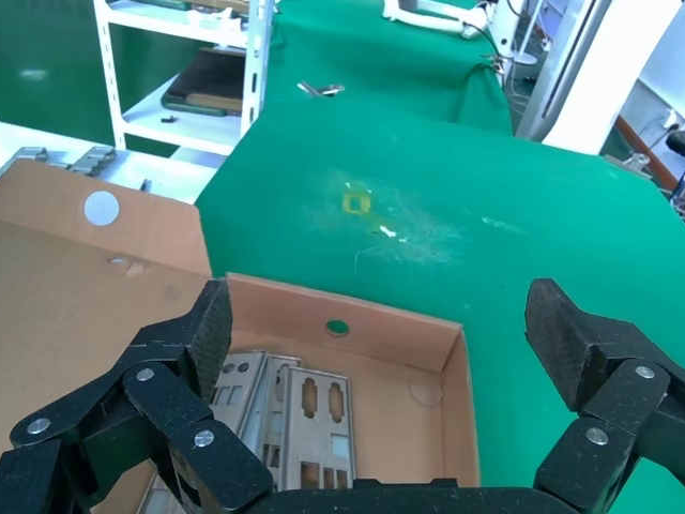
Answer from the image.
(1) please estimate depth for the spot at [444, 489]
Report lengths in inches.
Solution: 2.8
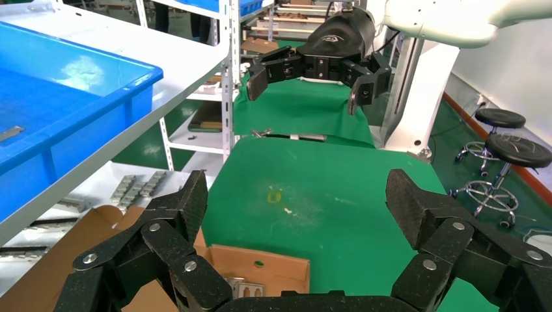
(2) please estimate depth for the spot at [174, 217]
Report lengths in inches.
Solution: 4.5
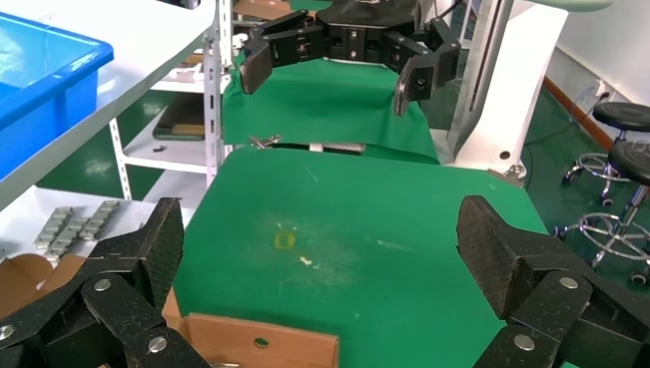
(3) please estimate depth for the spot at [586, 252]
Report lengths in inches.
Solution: 81.1
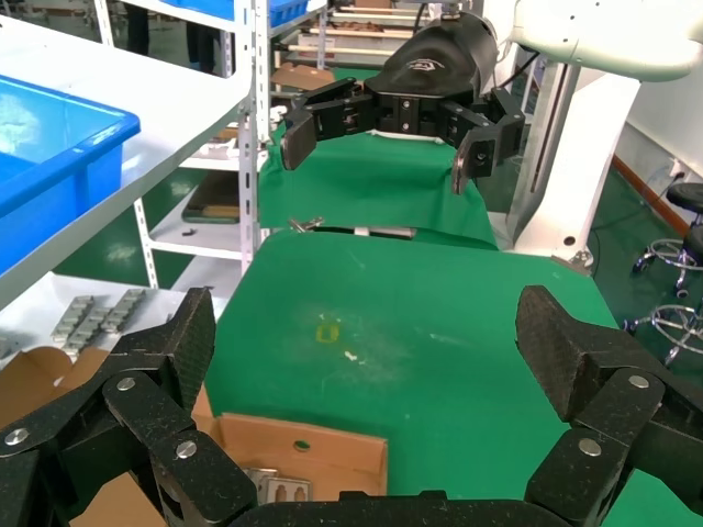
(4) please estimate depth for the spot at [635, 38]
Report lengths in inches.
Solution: 20.7
